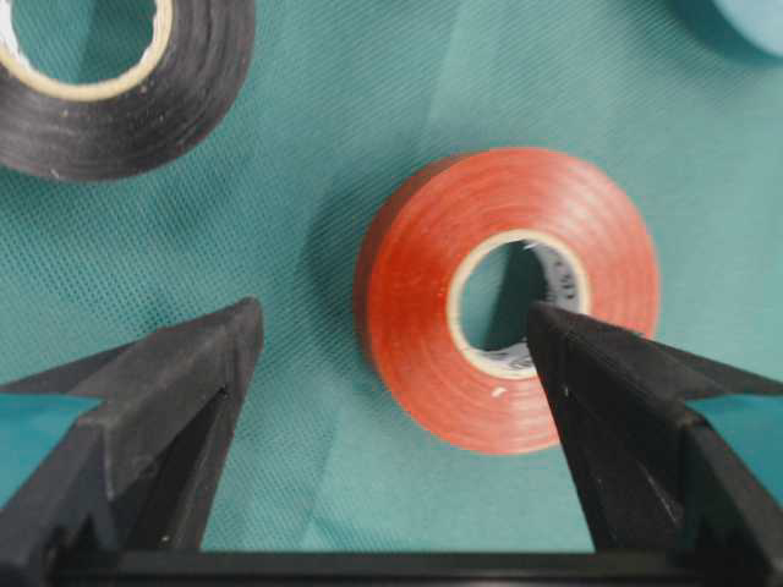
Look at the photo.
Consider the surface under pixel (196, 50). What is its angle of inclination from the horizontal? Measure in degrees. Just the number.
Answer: 1
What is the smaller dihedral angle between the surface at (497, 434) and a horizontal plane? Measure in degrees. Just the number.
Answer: 5
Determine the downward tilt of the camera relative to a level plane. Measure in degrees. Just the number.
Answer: 72
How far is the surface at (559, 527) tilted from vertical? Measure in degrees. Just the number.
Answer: 90
